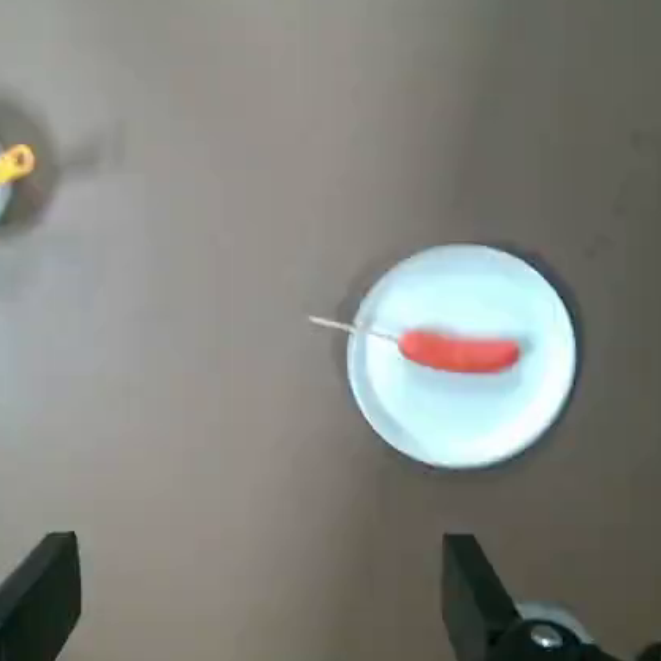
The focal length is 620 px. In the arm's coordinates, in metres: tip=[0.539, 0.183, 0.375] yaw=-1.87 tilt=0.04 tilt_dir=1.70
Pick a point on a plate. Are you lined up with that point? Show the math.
Plate: at (463, 424)
Spot straight below the gripper: (305, 331)
Offset right in the picture ≈ 0.135 m
Offset up in the picture ≈ -0.080 m
Picture right, in the arm's axes = (cos(yaw), sin(yaw)) = (cos(-1.87), sin(-1.87)) = (-0.295, -0.956)
Picture up, in the arm's axes = (-sin(yaw), cos(yaw)) = (0.956, -0.295)
Move = offset right * picture right + offset up * picture up = 0.135 * (-0.295, -0.956) + (-0.080) * (0.956, -0.295) = (-0.116, -0.105) m
Goal = tip + move = (0.539, 0.183) + (-0.116, -0.105) = (0.423, 0.078) m
Distance to move = sqrt((-0.116)^2 + (-0.105)^2) = 0.156 m
Lined up (within 0.02 m)? 0.156 >= 0.02, so no
